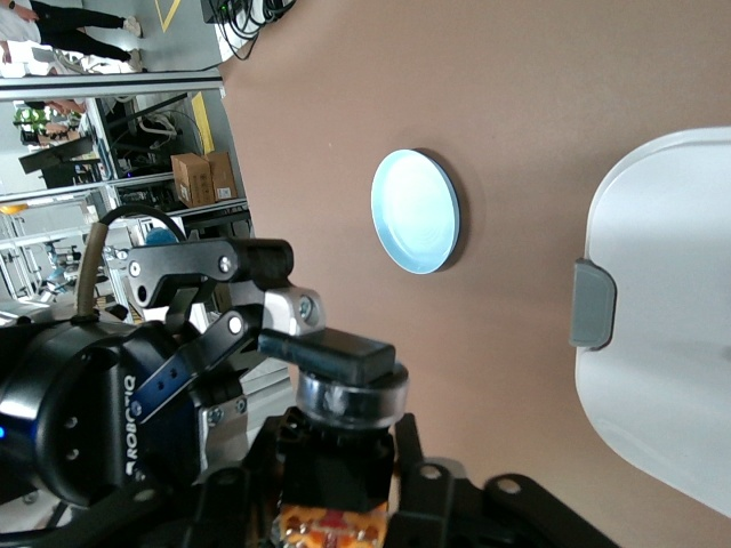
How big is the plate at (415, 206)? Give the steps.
True size ≈ 18.1 cm
Edges: (415, 151), (415, 273)
Size in pixels = 273 − 151 = 122 px
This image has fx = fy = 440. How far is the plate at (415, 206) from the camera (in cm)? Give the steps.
Depth = focal length × true size / size in pixels = 440 × 18.1 / 122 = 65.3 cm
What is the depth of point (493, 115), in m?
0.514
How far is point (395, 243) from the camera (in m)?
0.712
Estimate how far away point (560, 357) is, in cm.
52.7
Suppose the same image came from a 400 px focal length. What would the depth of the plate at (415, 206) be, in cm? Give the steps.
Depth = focal length × true size / size in pixels = 400 × 18.1 / 122 = 59.3 cm
